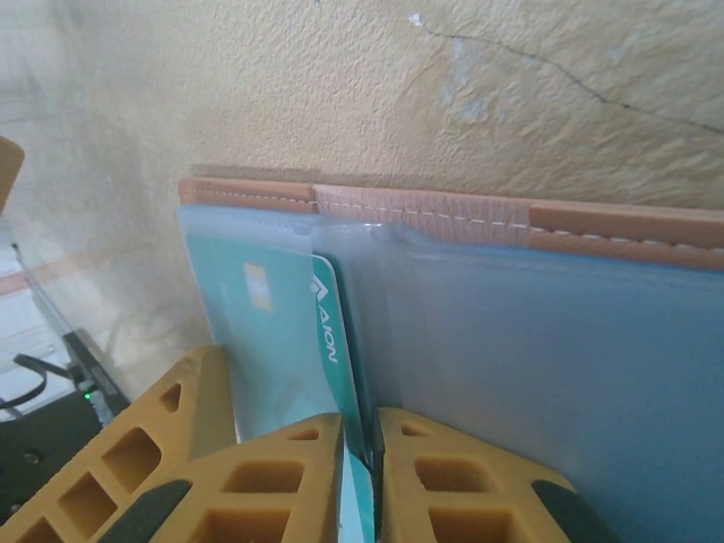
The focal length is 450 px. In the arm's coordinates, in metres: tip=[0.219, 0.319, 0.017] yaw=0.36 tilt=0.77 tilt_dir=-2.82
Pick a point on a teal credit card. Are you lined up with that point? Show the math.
Teal credit card: at (330, 328)
Where the gripper would land if it went straight down: (362, 429)
Gap right in the image: about -0.005 m
Gap up in the image: about 0.024 m
Image right, in the arm's axes = (cos(yaw), sin(yaw)) = (cos(0.36), sin(0.36)) = (0.936, 0.352)
Image up, in the arm's axes = (-sin(yaw), cos(yaw)) = (-0.352, 0.936)
Move = gap right * image right + gap up * image up = -0.005 * (0.936, 0.352) + 0.024 * (-0.352, 0.936) = (-0.013, 0.021) m
Goal = tip + move = (0.219, 0.319) + (-0.013, 0.021) = (0.206, 0.340) m
Distance to move = sqrt((-0.013)^2 + 0.021^2) = 0.025 m
Lined up (within 0.02 m)? 0.025 >= 0.02, so no
